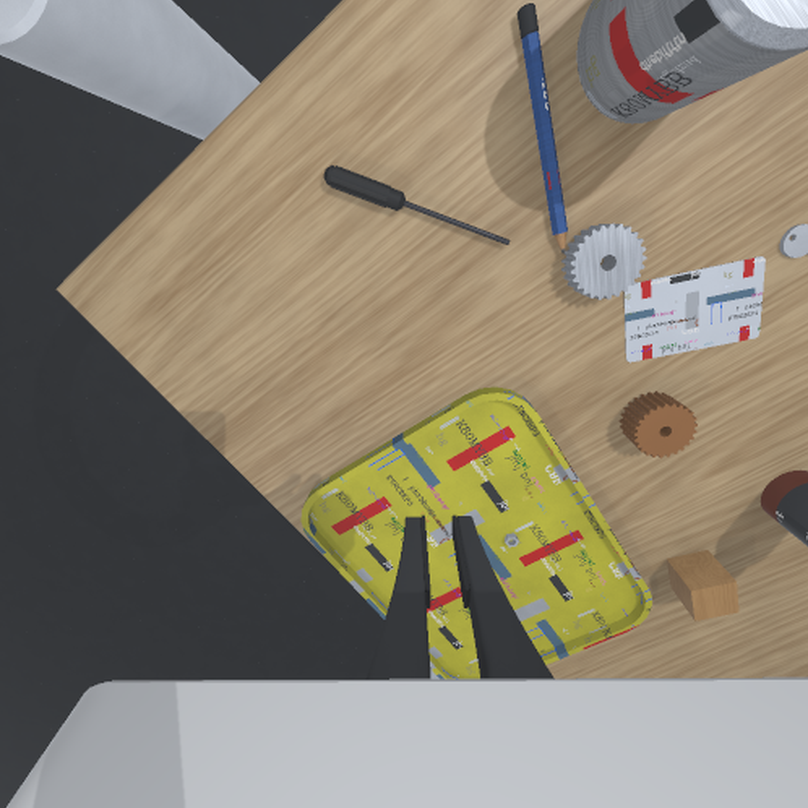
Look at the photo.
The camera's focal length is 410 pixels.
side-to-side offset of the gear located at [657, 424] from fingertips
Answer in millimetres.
Around 161 mm to the right.
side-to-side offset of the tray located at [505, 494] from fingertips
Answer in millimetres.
Around 70 mm to the right.
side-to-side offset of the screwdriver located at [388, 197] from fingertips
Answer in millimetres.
Around 19 mm to the left.
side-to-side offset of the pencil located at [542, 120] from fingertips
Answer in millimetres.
Around 67 mm to the right.
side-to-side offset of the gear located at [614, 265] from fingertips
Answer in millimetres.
Around 117 mm to the right.
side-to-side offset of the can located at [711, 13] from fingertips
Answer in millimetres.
Around 91 mm to the right.
